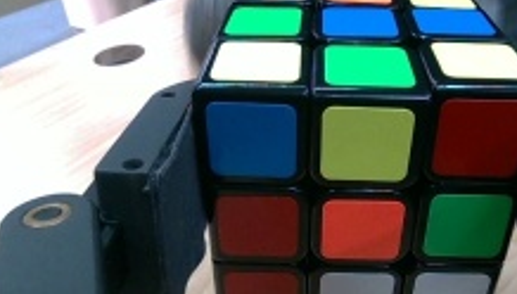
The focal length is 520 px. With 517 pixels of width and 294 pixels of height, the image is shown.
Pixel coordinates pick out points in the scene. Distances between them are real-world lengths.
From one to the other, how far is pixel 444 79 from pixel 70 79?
44.4 cm

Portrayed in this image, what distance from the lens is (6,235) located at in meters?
0.071

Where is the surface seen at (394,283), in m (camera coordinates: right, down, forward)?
(0.028, 0.028, 0.107)

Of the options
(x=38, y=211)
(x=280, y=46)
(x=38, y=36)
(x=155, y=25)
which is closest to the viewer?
(x=38, y=211)

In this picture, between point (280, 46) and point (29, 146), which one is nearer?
point (280, 46)

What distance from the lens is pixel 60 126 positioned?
1.348 ft

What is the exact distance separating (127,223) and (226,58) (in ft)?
0.116

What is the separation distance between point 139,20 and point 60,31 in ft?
5.435

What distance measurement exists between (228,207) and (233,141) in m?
0.014

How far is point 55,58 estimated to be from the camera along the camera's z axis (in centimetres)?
52.0

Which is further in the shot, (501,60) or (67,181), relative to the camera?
(67,181)

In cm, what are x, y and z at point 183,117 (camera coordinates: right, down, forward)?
(-1.3, -0.5, 9.1)

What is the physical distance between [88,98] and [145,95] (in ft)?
0.162

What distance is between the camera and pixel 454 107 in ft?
0.279

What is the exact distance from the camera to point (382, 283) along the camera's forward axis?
0.351ft

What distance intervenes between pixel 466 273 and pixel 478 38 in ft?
0.155

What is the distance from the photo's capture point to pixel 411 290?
0.107 meters

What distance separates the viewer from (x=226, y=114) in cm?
9.0

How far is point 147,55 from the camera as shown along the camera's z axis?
0.504m

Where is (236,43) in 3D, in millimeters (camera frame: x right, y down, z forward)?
(-4, -20, 100)

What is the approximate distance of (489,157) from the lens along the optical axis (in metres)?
0.089

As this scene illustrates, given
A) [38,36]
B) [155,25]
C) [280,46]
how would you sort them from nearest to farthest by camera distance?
[280,46]
[155,25]
[38,36]
